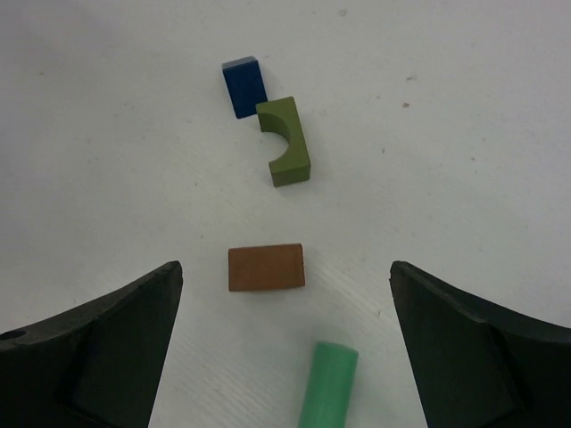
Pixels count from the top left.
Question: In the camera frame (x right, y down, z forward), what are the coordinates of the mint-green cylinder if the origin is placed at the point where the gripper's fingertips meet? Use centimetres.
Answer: (2.7, 7.3, 6.9)

